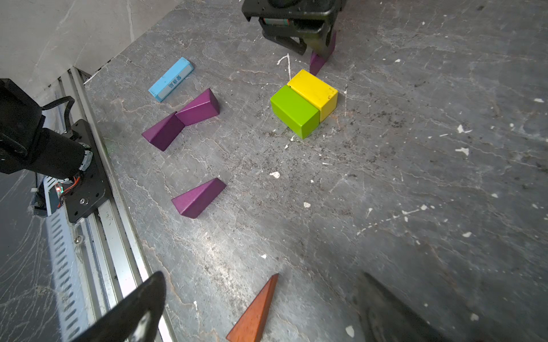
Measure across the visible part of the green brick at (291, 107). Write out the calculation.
Real size ≈ 6.7 cm
Edges: (275, 93), (315, 129)
Size in pixels = √((315 − 275)² + (129 − 93)²) = 54 px
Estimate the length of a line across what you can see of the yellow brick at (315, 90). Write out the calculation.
Real size ≈ 6.5 cm
Edges: (298, 72), (333, 110)
Size in pixels = √((333 − 298)² + (110 − 72)²) = 52 px
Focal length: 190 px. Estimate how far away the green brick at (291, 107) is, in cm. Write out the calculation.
Distance from the camera = focal length × real size / size in pixels = 190 × 6.7 / 54 = 23.6 cm
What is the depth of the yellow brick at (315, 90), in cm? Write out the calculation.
Distance from the camera = focal length × real size / size in pixels = 190 × 6.5 / 52 = 23.8 cm
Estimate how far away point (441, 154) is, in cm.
20.4
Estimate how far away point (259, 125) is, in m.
0.274
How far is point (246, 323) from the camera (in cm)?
16.7
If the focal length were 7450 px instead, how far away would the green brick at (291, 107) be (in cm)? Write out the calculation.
Distance from the camera = focal length × real size / size in pixels = 7450 × 6.7 / 54 = 924.4 cm
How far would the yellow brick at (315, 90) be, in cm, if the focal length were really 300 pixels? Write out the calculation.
Distance from the camera = focal length × real size / size in pixels = 300 × 6.5 / 52 = 37.5 cm
